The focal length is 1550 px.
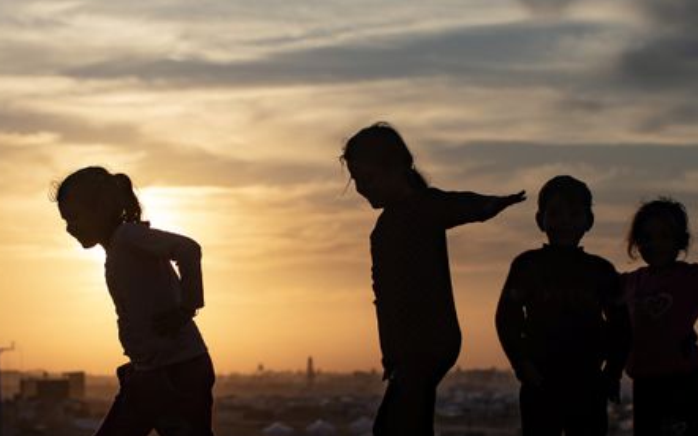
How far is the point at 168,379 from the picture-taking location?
5701mm

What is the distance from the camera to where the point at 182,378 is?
5.70 meters

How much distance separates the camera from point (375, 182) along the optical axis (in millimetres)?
5992

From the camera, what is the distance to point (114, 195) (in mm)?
5803

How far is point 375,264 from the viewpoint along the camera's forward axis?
6.02m

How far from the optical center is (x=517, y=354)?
236 inches

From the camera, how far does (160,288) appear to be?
225 inches

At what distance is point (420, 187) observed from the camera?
601 centimetres

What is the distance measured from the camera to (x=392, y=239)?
5929mm

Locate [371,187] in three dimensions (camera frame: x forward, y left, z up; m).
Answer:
(6.00, -0.09, 0.12)
